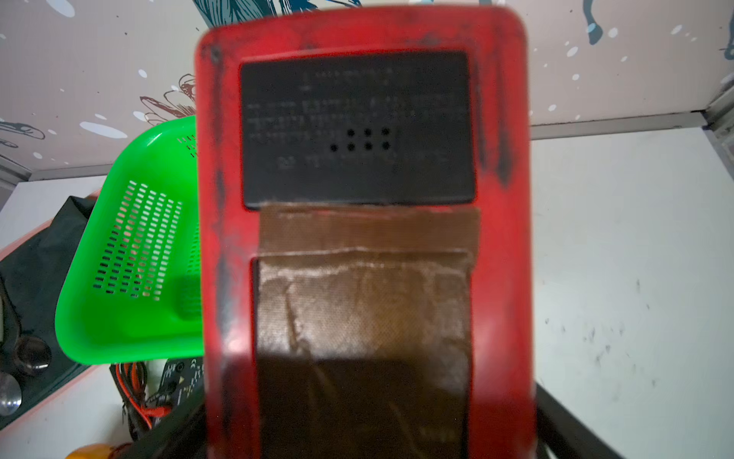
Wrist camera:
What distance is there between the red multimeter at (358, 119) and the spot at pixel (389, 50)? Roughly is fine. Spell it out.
sixteen millimetres

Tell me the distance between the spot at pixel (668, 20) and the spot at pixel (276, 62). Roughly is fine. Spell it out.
four hundred eighty-seven millimetres

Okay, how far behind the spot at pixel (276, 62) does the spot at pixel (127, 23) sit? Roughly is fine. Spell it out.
two hundred fifty-six millimetres

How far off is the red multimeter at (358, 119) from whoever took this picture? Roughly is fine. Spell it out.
sixty millimetres

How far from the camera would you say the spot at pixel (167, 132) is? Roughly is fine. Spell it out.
three hundred twenty-six millimetres

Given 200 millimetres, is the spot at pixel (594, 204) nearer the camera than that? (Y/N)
N

